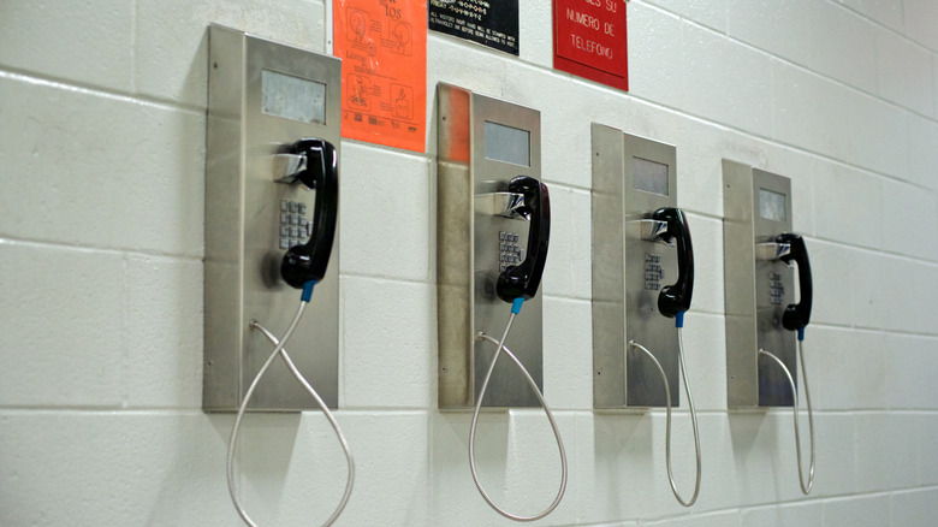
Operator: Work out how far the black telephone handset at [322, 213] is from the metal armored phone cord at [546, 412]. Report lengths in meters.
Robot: 0.52
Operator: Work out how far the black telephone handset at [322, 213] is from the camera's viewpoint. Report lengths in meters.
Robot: 1.88
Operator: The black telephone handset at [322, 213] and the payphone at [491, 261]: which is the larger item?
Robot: payphone
